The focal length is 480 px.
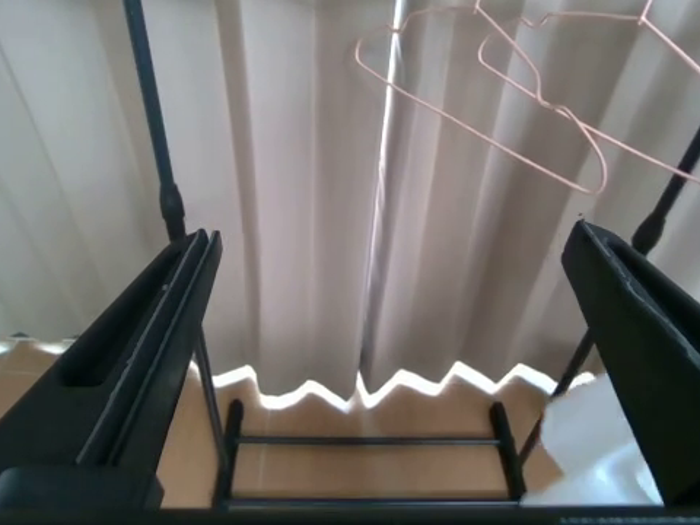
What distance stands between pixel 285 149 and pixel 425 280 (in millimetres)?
493

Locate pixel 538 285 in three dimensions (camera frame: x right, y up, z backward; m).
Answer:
(0.461, -0.055, -1.151)

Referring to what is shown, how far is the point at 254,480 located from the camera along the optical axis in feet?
3.982

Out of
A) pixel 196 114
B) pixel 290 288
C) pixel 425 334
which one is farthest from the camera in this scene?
pixel 425 334

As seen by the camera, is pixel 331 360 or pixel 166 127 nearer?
pixel 166 127

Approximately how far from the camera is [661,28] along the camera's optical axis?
0.777m

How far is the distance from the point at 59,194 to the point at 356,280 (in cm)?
67.2

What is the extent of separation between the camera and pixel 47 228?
109.4 cm

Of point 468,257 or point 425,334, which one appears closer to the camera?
point 468,257

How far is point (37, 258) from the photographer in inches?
46.50

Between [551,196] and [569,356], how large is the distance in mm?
607

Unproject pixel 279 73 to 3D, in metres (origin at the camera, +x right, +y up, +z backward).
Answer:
(-0.118, 0.317, -0.797)

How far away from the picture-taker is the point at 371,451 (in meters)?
1.288

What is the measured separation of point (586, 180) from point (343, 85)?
52.5 cm

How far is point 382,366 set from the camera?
53.35 inches

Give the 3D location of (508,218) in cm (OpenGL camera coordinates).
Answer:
(36.2, 10.2, -108.0)

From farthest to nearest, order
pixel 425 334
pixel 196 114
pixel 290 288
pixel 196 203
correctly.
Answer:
pixel 425 334, pixel 290 288, pixel 196 203, pixel 196 114

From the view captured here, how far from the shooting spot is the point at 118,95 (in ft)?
2.733

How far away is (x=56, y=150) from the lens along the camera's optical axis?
2.937ft

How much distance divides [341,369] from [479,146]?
2.378 feet

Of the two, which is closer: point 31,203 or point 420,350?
point 31,203

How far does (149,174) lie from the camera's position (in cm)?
94.0

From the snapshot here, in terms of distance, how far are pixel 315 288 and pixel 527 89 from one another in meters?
0.633
